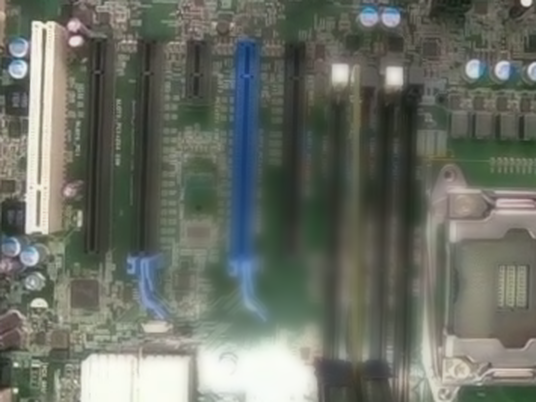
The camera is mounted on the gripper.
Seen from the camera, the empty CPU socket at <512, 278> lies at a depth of 251 millimeters.
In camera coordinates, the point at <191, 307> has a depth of 264 millimeters.
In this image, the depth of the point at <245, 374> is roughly 264 millimeters.
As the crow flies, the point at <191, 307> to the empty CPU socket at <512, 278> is 139 millimeters.
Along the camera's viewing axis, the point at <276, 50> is 254 millimeters out.
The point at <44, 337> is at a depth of 268 millimeters.
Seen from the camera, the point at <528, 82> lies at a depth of 244 millimeters.
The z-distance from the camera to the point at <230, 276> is 262 millimeters.
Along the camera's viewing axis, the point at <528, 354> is 251 millimeters out.
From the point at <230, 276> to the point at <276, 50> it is 100 millimeters.
